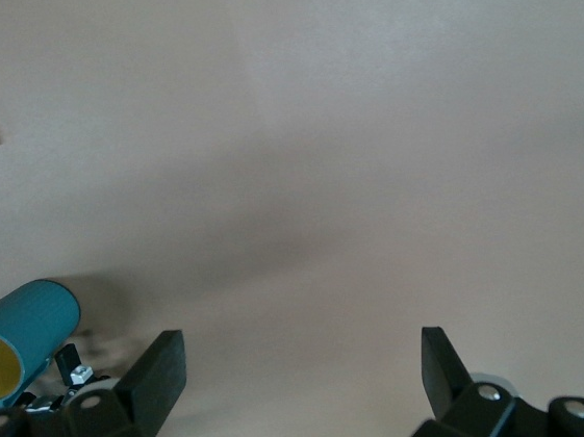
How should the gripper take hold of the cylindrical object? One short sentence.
Open the jaws around its sides, then close them gently so it isn't crushed or rolled away.
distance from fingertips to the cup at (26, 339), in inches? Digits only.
14.4
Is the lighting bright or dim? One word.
Dim
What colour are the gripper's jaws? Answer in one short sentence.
The gripper's jaws are black.
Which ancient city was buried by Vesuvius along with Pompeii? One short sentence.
Herculaneum was also buried when Vesuvius erupted in AD 79.
